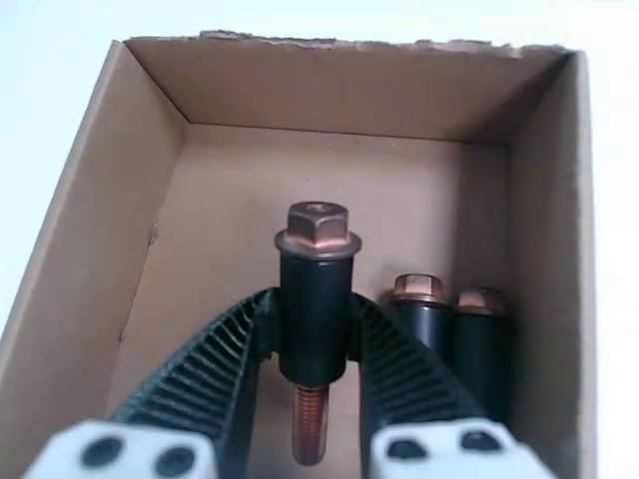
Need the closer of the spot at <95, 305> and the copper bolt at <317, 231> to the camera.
copper bolt at <317, 231>
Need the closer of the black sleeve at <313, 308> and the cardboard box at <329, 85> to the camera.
black sleeve
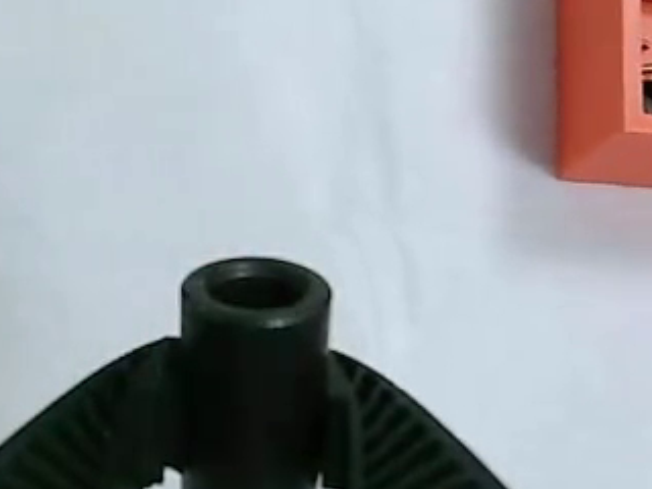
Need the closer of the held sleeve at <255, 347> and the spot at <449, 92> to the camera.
held sleeve at <255, 347>
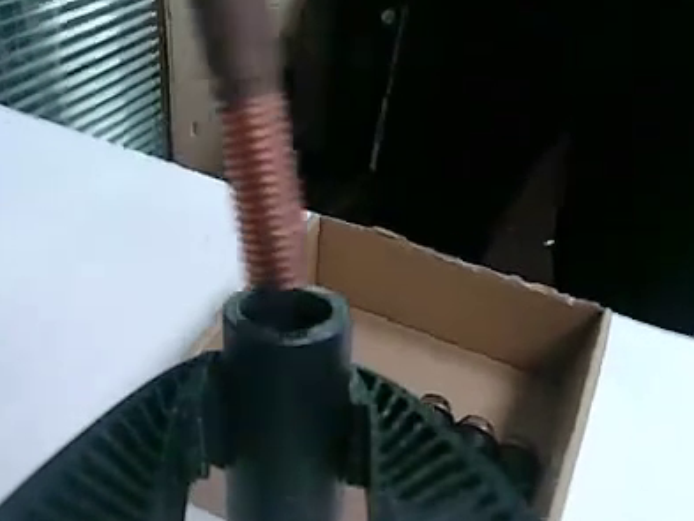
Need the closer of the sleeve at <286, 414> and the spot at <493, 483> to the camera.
spot at <493, 483>
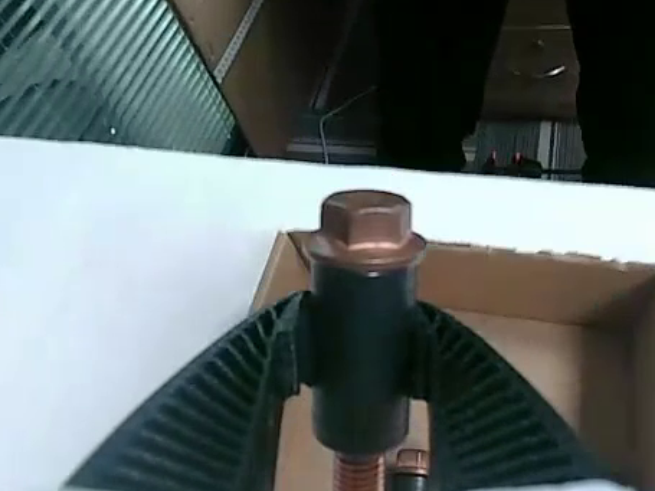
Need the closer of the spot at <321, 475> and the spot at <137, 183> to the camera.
spot at <321, 475>
